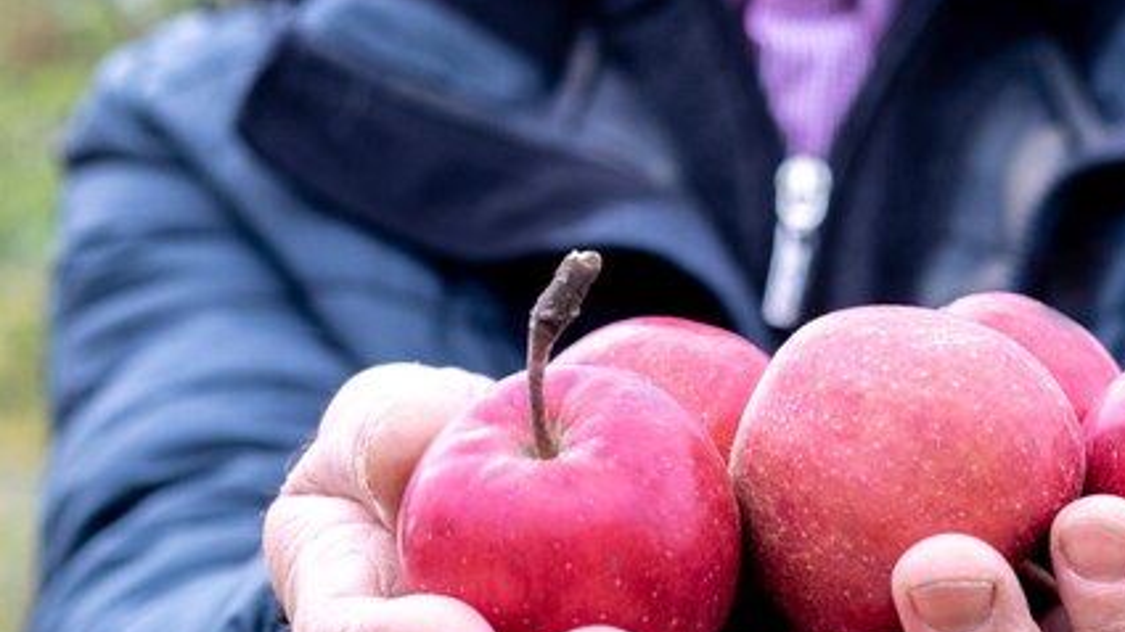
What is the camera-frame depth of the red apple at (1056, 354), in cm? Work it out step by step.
Edge pixels: (962, 297), (1097, 409)
True span across the view: about 3.7 cm
Apparent span = sqrt((1097 - 962)^2 + (409 - 297)^2) = 175 px
Focal length: about 4770 px
Depth = focal length * true span / apparent span = 4770 * 3.7 / 175 = 100.9 cm
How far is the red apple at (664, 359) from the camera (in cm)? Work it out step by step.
Edge pixels: (555, 358), (729, 457)
True span across the view: about 4.2 cm
Apparent span = sqrt((729 - 555)^2 + (457 - 358)^2) = 200 px
Depth = focal length * true span / apparent span = 4770 * 4.2 / 200 = 100.2 cm
